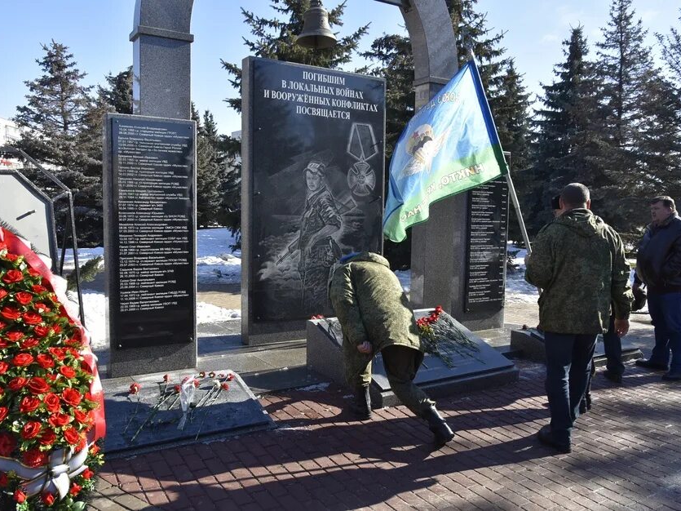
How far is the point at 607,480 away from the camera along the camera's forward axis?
3888 mm

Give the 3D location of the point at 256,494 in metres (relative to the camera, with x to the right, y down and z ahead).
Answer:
(-0.55, 1.57, 3.63)

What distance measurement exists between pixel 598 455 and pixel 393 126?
38.6 feet

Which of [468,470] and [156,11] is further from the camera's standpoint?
[156,11]

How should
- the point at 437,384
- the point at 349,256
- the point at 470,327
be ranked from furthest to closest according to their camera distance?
the point at 470,327
the point at 437,384
the point at 349,256

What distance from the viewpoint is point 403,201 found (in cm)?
639

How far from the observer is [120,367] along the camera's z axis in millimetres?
5817

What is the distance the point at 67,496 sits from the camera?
2993 mm

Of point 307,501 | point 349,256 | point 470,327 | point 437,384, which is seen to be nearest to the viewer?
point 307,501

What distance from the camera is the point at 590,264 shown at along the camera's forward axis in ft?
14.0

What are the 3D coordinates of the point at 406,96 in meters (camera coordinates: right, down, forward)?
(1.79, -4.29, 14.91)

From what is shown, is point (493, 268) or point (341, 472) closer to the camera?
point (341, 472)

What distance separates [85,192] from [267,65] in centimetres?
1423

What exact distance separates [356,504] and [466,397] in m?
2.41

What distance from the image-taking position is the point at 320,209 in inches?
302

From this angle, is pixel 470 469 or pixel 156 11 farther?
pixel 156 11

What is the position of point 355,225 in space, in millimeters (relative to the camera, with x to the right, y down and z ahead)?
(225, -431, 7978)

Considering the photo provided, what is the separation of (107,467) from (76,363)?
134 centimetres

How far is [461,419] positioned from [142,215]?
12.3 ft

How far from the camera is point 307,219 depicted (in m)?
7.60

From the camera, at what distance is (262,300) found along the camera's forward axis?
7.39 metres

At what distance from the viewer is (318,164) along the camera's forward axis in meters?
7.60

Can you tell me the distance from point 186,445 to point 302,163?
13.8 ft
